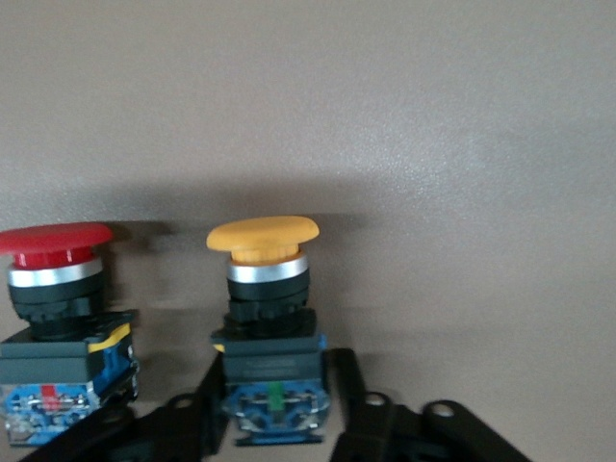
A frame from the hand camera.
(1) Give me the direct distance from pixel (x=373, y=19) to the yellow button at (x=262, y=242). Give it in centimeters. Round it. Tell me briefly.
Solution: Going straight from pixel (x=373, y=19) to the yellow button at (x=262, y=242) covers 10 cm.
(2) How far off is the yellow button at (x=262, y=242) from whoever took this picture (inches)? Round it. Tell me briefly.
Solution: The yellow button at (x=262, y=242) appears at a camera distance of 5 in.
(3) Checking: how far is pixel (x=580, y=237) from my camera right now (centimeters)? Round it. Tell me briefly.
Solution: Looking through the camera, pixel (x=580, y=237) is about 15 cm away.
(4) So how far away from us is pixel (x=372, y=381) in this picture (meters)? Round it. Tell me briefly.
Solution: The camera sees pixel (x=372, y=381) at a depth of 0.16 m.
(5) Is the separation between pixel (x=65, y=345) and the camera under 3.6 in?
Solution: No
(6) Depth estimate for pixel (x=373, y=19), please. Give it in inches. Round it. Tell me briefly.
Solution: The z-distance from the camera to pixel (x=373, y=19) is 6 in.
